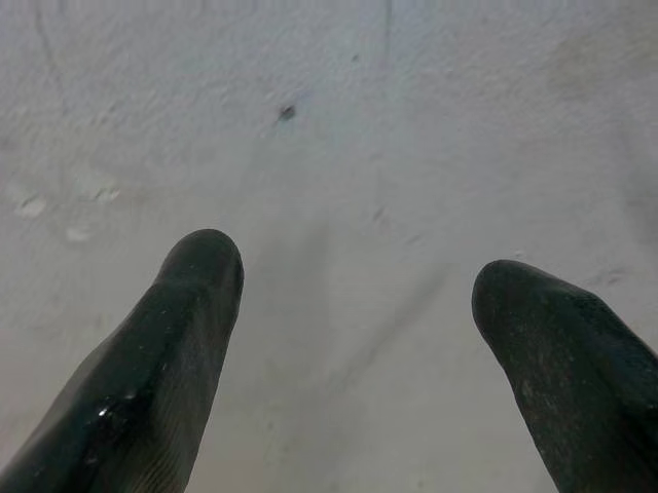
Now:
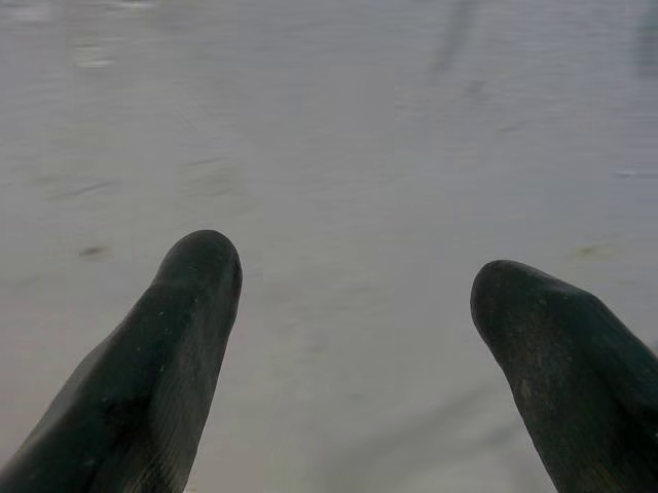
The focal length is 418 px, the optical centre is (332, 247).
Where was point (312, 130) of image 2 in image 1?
[257, 263]
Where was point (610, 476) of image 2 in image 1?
on the gripper
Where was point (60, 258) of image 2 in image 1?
[37, 400]
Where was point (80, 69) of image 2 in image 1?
[62, 242]
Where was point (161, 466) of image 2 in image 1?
on the gripper
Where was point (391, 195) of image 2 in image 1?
[330, 303]
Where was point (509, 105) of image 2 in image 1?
[406, 225]
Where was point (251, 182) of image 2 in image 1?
hidden
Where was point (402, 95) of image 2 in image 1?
[323, 228]
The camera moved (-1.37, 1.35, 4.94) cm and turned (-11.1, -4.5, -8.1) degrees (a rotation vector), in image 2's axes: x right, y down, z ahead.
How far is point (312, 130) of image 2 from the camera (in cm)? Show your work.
In image 1: (257, 263)
Lens distortion: small
Without the rotation = (257, 263) rotated by (11.1, 4.5, 8.1) degrees = (294, 173)
Shift in y = 173 - 130 = 43 px
Pixels from centre = 173 - 247 = -74 px
Depth = (focal length × move down - pixels from centre × move ahead) / shift = (418 × 1.35 - (-74) × 4.94) / 43 = (564.3 - (-365.56)) / 43 = 929.86 / 43 = 21.6 cm
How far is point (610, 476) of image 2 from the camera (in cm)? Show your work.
In image 1: it moves with the camera, so can't triangulate
Estimated depth ≈ 6.0 cm
